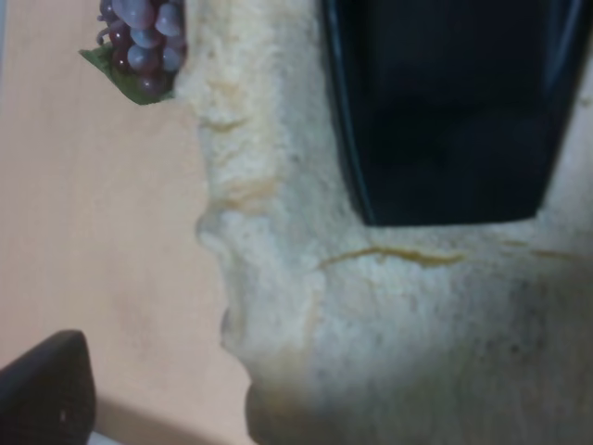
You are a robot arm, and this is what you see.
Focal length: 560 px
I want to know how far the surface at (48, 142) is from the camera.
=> About 46.9cm.
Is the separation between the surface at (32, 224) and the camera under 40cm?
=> No.
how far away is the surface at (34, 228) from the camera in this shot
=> About 47.3cm.
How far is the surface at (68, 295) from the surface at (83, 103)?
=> About 15.2cm.
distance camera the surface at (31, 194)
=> About 47.8cm.
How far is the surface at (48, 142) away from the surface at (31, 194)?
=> About 4.7cm.
